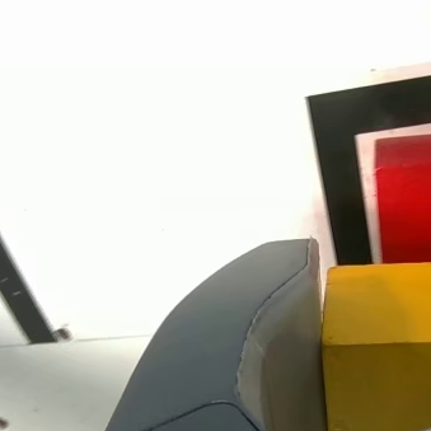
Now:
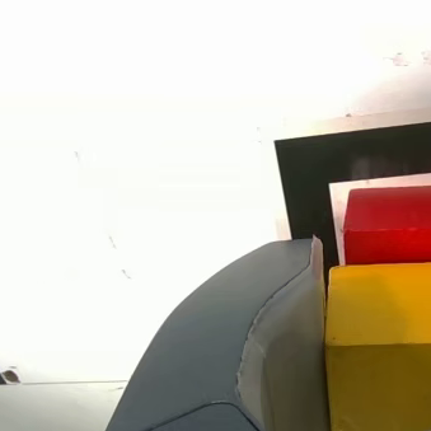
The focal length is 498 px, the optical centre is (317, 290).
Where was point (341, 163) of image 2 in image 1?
[367, 115]
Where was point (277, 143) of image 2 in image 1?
[309, 98]
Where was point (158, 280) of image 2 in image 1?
[200, 234]
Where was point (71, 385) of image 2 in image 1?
[119, 341]
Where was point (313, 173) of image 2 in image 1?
[341, 126]
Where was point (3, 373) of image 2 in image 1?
[56, 331]
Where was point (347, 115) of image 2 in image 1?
[372, 69]
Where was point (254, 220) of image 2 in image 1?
[288, 172]
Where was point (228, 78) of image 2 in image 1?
[264, 40]
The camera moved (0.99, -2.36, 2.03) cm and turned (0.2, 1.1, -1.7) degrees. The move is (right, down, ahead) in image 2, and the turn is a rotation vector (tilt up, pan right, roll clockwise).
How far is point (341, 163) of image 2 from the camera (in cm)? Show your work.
Same point in image 1: (367, 115)
Lens distortion: small
Corrected for the turn = (367, 115) rotated by (-0.2, -1.1, 1.7) degrees = (362, 119)
Shift in y = 119 - 163 = -44 px
Pixels from centre = 119 - 290 = -171 px
Depth = (focal length · move down - pixels from centre · move ahead) / shift = (498 · (-2.36) - (-171) · 2.03) / (-44) = (-1175.28 - (-347.13)) / (-44) = -828.15 / (-44) = 18.8 cm
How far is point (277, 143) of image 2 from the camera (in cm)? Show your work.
Same point in image 1: (309, 98)
Lens distortion: small
Corrected for the turn = (309, 98) rotated by (-0.2, -1.1, 1.7) degrees = (305, 100)
Shift in y = 100 - 143 = -43 px
Pixels from centre = 100 - 290 = -190 px
Depth = (focal length · move down - pixels from centre · move ahead) / shift = (498 · (-2.36) - (-190) · 2.03) / (-43) = (-1175.28 - (-385.7)) / (-43) = -789.58 / (-43) = 18.4 cm
